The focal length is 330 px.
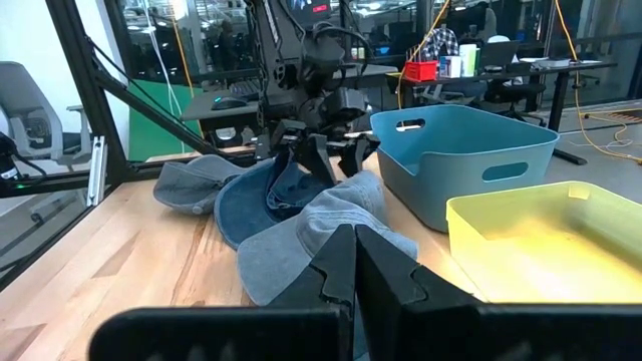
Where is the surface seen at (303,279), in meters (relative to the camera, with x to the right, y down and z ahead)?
(-0.005, 0.021, 0.067)

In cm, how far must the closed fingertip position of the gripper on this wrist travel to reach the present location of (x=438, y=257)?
32.0

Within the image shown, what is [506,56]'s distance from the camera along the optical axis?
2668 mm

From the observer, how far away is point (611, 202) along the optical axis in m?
0.36

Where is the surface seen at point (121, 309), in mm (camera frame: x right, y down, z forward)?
(-225, 142, 352)

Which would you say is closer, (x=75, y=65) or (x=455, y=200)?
(x=455, y=200)

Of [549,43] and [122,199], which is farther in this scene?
[549,43]

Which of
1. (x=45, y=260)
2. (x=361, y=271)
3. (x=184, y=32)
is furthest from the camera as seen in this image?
(x=184, y=32)

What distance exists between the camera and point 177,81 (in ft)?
12.10

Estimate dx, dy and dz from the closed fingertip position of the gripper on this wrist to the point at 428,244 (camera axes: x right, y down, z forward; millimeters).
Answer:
(121, 64, 310)

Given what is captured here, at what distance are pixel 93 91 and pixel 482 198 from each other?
0.72 m

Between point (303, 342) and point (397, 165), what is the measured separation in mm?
479

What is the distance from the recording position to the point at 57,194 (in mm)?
717

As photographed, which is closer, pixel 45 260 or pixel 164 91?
pixel 45 260

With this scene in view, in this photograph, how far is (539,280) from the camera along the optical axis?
342mm

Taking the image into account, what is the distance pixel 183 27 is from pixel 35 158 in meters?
1.92

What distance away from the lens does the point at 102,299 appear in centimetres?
37.0

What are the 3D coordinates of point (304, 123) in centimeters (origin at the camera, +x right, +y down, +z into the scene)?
(-3.2, -7.9, 45.5)

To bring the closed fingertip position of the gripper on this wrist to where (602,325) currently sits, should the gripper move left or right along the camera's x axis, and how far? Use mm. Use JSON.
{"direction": "right", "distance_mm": 19}

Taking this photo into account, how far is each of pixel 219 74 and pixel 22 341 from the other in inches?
147.71

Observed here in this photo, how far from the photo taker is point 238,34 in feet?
11.65

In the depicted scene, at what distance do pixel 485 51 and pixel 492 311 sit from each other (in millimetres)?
3042

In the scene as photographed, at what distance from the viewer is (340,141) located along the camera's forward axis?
507 millimetres

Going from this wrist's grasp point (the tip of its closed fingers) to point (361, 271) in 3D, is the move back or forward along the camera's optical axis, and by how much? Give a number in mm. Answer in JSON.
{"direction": "back", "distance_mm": 21}

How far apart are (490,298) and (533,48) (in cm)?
467.1

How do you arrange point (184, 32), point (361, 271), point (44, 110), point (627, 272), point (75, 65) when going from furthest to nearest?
point (184, 32)
point (44, 110)
point (75, 65)
point (627, 272)
point (361, 271)

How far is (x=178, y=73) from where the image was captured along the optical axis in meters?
3.66
